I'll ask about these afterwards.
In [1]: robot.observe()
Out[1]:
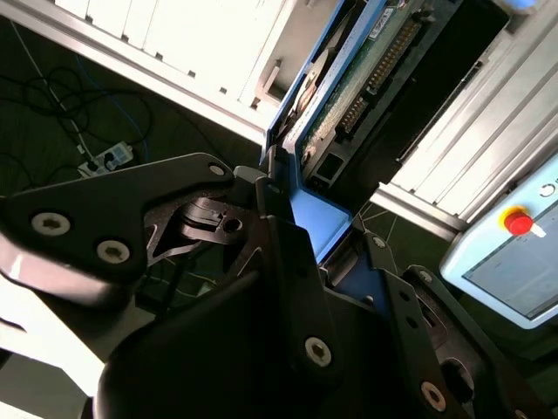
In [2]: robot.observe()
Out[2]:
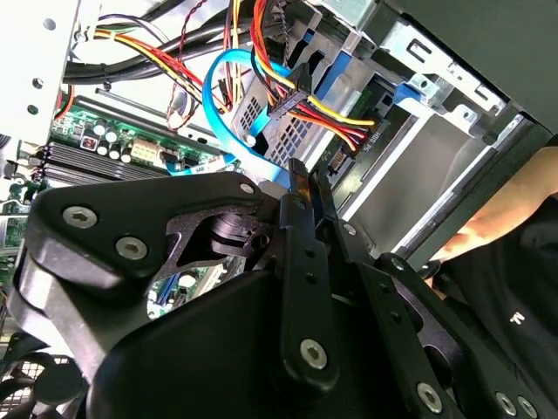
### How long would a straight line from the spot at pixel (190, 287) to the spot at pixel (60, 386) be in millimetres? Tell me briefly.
Estimated: 154 millimeters.

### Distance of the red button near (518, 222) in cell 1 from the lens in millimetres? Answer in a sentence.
The red button near (518, 222) in cell 1 sits about 426 millimeters away.

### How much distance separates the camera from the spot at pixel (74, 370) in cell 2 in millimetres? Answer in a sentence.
It's about 322 millimeters away.

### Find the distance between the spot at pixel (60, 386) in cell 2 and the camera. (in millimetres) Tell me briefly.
306 millimeters from the camera.

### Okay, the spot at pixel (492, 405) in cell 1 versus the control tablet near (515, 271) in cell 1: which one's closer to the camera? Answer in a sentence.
The spot at pixel (492, 405) in cell 1 is closer to the camera.

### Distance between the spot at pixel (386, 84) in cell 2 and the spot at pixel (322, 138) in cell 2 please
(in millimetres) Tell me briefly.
Roughly 41 millimeters.

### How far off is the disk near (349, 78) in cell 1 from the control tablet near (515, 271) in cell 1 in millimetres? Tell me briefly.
497 millimeters or so.

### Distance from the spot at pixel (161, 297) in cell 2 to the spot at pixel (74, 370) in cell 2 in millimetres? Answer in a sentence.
It's about 111 millimeters.

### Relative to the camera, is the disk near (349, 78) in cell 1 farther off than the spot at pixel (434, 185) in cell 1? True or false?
false

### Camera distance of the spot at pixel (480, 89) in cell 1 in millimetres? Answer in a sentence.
The spot at pixel (480, 89) in cell 1 sits about 400 millimeters away.

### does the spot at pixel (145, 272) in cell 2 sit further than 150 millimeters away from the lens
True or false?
false

